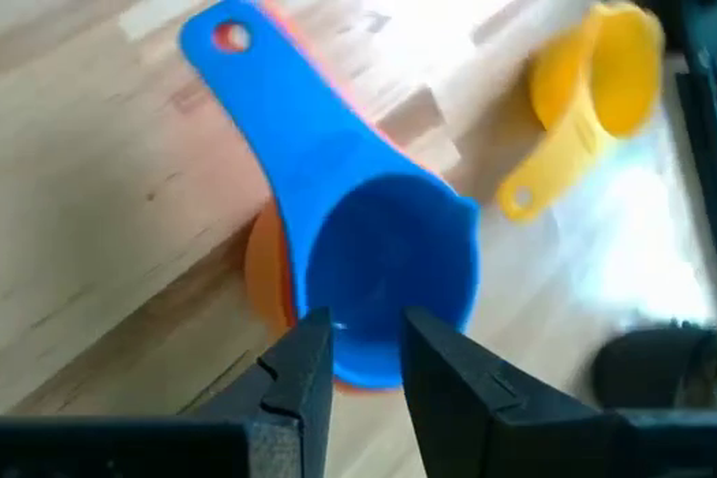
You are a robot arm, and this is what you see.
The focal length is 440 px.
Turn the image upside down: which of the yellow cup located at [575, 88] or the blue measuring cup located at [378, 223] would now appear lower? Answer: The yellow cup.
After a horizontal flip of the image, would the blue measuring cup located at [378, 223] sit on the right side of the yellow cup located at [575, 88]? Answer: Yes.
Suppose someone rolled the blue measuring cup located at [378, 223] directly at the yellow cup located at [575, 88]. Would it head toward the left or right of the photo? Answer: Right.
